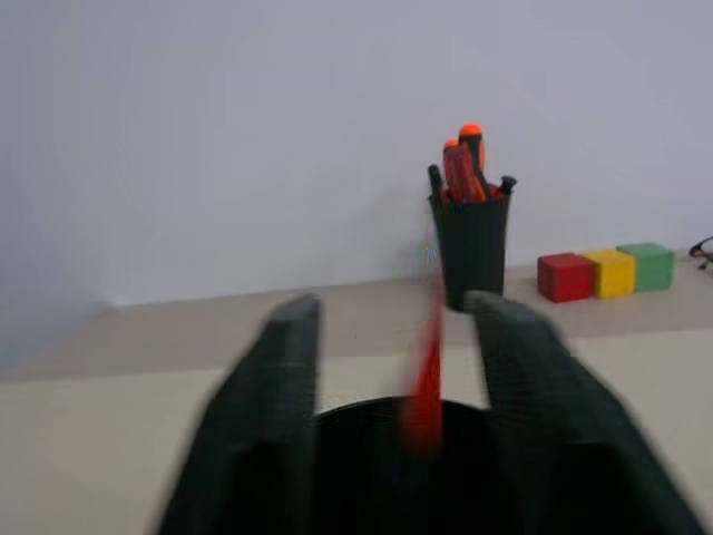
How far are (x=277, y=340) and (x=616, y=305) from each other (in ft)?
1.512

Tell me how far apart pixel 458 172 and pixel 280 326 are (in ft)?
1.194

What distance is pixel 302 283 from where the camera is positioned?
597mm

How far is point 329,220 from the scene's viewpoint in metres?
0.568

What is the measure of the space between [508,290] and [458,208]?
142 millimetres

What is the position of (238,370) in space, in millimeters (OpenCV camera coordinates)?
(-20, 17, 74)

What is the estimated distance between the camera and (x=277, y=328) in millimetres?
82

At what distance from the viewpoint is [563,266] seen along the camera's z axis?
1.520 feet

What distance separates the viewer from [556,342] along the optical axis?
0.076 meters

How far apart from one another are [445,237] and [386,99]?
0.190 meters

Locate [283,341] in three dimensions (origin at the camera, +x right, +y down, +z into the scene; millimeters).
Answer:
(-13, 13, 78)

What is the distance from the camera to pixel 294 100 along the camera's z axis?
1.733 feet

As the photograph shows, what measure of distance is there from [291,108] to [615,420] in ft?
1.731

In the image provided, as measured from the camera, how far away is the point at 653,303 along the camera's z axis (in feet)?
1.445

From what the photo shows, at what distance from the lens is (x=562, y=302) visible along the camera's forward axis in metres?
0.471

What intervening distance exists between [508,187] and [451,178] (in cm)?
6.3

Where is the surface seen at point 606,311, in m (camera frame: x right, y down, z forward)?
(0.249, 0.043, 0.437)

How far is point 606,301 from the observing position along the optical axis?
459 millimetres
